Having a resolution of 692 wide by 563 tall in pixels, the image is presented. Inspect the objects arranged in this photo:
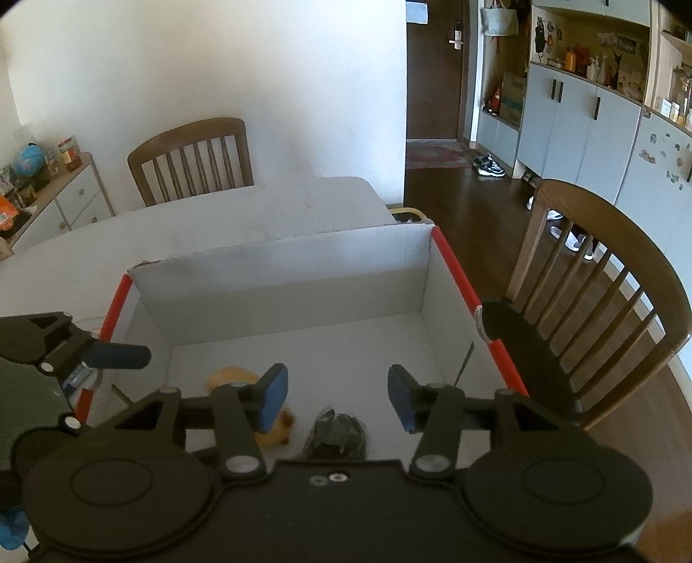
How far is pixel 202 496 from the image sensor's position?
0.045 meters

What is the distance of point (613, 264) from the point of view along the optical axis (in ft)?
4.161

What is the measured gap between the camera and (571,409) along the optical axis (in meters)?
0.512

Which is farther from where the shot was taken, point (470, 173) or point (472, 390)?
point (470, 173)

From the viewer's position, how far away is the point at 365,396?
266 millimetres

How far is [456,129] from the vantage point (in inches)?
102.40

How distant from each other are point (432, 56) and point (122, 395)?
117.39 inches

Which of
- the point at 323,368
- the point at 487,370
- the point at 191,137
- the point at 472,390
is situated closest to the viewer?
the point at 487,370

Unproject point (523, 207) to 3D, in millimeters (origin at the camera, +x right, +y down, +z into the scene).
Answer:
(1260, -611, 1876)

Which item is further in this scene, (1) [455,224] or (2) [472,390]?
(1) [455,224]

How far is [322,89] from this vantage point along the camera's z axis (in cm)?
97.1

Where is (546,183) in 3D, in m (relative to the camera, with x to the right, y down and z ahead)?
(0.425, -0.233, 0.529)

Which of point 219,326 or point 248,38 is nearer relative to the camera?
point 219,326

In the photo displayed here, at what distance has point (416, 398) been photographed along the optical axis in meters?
0.097

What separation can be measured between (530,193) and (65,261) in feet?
8.412

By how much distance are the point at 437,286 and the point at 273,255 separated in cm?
13.7

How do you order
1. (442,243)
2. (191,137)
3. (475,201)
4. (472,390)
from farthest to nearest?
(475,201)
(191,137)
(442,243)
(472,390)

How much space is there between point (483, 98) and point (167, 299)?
2925 mm

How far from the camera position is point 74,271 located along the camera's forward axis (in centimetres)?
43.8

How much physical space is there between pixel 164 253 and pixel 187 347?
8.14 inches

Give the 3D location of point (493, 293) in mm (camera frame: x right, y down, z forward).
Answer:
(717, -20, 1377)

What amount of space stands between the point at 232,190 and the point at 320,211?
19.5 centimetres

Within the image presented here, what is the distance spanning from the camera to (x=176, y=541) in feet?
0.113
